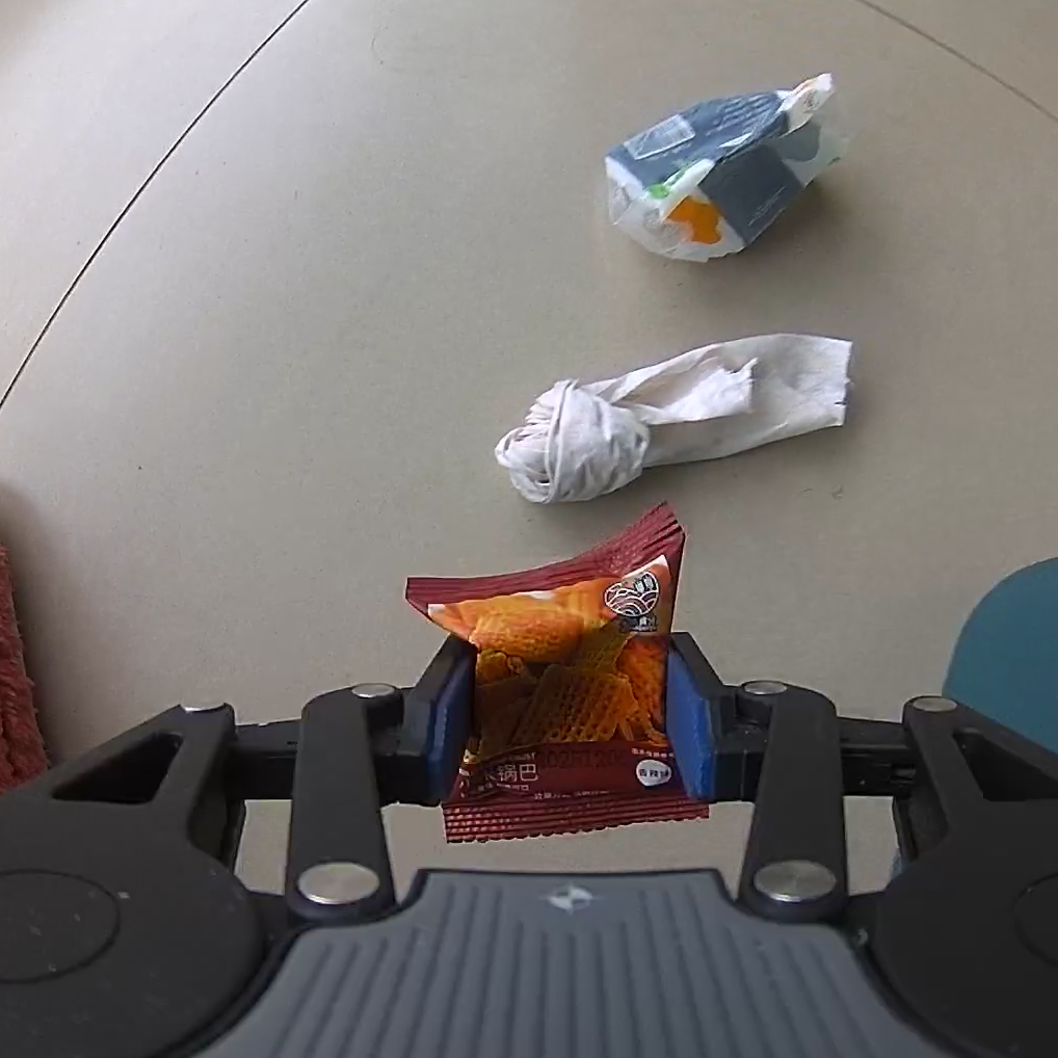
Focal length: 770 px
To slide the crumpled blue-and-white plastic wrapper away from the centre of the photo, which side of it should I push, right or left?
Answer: Left.
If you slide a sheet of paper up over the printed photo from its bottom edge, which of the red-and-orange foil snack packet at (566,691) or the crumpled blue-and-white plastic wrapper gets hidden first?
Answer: The red-and-orange foil snack packet.
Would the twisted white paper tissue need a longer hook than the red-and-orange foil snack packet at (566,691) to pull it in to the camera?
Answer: Yes.
